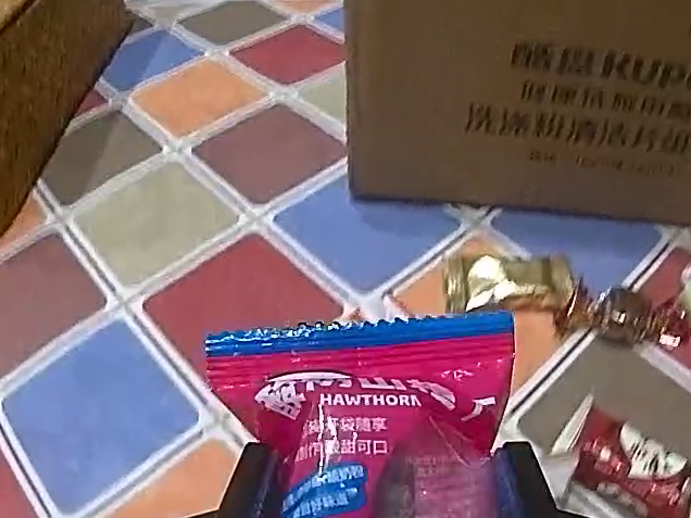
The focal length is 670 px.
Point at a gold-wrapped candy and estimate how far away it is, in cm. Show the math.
Position in the image: (475, 281)
Opposite edges: (444, 284), (576, 280)
Span in the image = sqrt((576 - 444)^2 + (284 - 280)^2) = 132 px
Actual span ≈ 5.8 cm
Distance from the camera = focal length * actual span / span in the image = 670 * 5.8 / 132 = 29.4 cm
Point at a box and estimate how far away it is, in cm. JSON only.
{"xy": [570, 32], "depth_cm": 24.1}
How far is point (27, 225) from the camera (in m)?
0.31
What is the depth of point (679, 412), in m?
0.25
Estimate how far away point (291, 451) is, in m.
0.11
